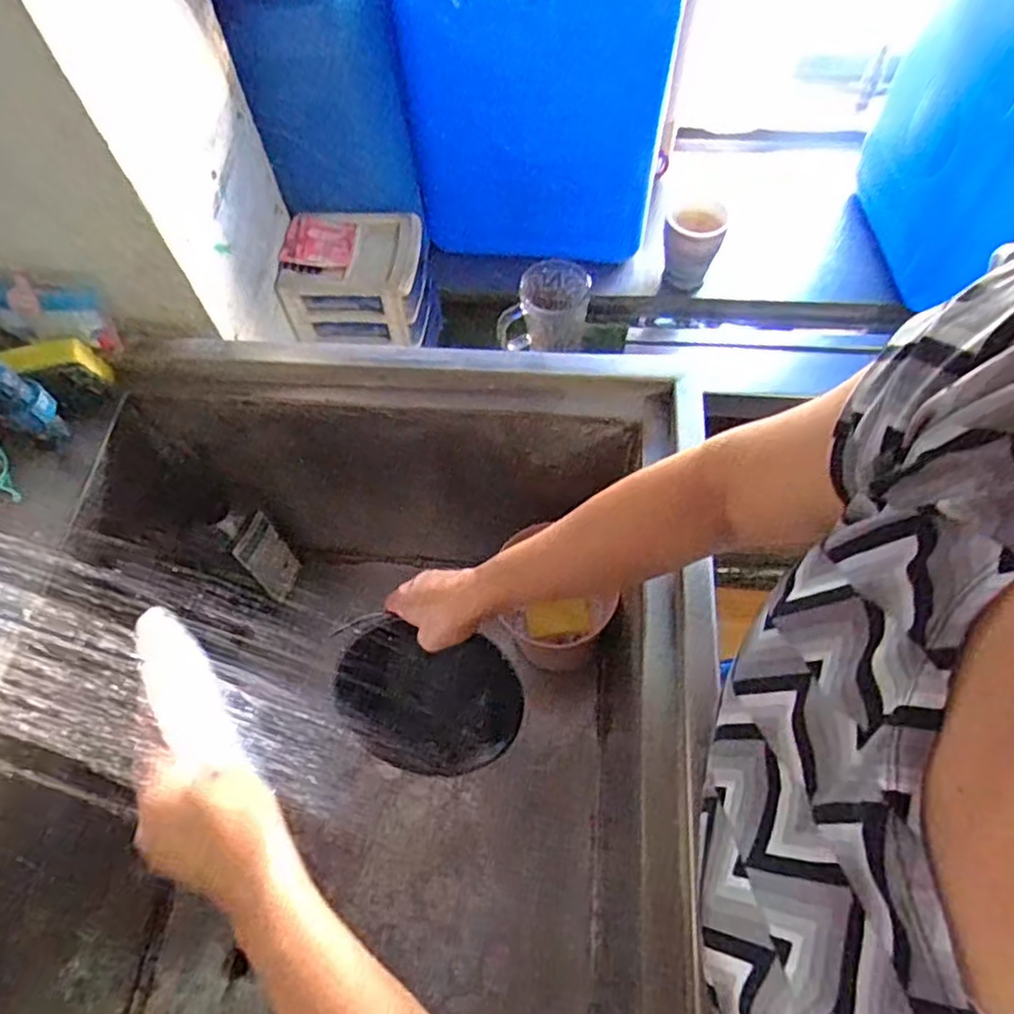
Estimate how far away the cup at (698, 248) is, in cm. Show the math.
Opposite edges: (694, 202), (693, 294)
True span ~ 13.0 cm
Span in pixels = sqrt((694 - 693)**2 + (294 - 202)**2) = 92 px
Focal length ~ 690 px
Depth = focal length * true span / span in pixels = 690 * 13.0 / 92 = 97.5 cm
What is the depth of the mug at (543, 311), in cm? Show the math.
Opposite edges: (496, 321), (586, 321)
True span ~ 11.7 cm
Span in pixels = 586 - 496 = 90 px
Depth = focal length * true span / span in pixels = 690 * 11.7 / 90 = 89.7 cm
